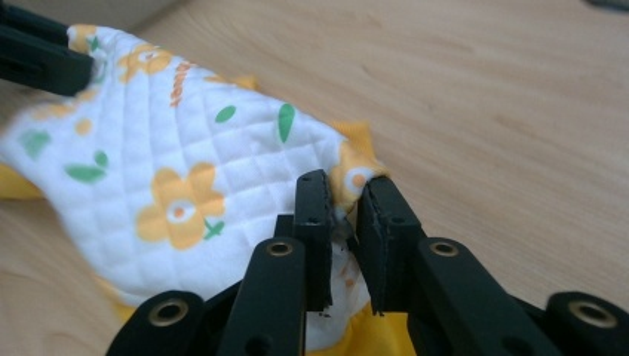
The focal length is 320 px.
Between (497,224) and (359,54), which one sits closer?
(497,224)

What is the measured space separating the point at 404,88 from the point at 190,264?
0.166 m

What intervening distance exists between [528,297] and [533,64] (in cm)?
15.0

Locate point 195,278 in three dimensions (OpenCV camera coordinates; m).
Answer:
(-0.037, 0.031, 0.100)

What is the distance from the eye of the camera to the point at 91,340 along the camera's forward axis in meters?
0.143

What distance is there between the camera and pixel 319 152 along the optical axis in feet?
0.381

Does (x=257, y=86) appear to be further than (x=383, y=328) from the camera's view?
Yes

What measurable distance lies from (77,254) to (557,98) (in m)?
0.279

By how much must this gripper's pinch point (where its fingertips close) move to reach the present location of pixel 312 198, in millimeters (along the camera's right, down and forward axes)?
(-9, -1, -24)

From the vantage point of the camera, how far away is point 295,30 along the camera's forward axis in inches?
10.23

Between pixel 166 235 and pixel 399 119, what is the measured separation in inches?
5.55

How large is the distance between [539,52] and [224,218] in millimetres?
224

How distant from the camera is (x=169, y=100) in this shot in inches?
5.57

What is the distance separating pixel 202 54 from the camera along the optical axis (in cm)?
25.9

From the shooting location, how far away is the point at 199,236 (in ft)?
0.354

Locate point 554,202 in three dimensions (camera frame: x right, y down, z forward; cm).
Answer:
(11.3, 1.2, 15.0)

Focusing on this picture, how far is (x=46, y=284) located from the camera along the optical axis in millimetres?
161

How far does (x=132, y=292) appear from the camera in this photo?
4.39 inches

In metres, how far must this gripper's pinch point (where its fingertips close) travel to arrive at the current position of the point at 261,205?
0.027

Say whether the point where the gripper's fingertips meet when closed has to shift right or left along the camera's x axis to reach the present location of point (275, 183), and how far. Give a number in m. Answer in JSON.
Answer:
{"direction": "left", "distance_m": 0.022}

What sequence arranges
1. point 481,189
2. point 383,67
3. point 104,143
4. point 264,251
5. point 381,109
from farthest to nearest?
point 383,67
point 381,109
point 481,189
point 104,143
point 264,251

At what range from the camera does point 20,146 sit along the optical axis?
0.138 m

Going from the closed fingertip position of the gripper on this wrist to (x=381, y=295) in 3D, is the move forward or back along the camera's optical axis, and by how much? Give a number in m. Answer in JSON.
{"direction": "back", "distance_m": 0.035}

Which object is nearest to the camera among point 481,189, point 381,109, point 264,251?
point 264,251

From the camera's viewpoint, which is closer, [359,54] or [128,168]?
[128,168]

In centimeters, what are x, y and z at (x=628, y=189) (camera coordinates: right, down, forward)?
(14.6, 0.5, 14.9)

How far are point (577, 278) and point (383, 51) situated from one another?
0.175 meters
